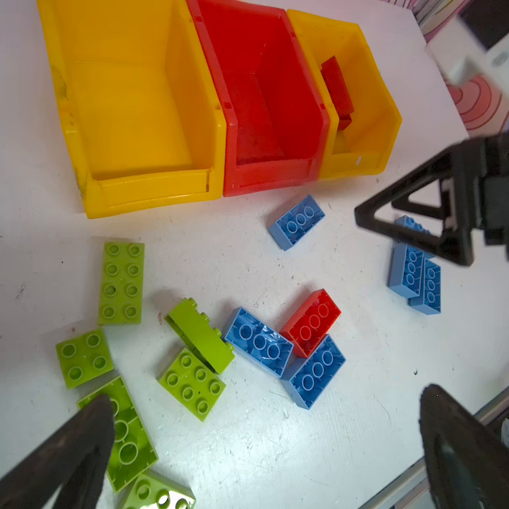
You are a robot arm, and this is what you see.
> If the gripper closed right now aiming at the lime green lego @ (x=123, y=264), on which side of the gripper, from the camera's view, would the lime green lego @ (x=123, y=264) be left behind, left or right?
left
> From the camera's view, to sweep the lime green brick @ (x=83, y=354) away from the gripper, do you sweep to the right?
no
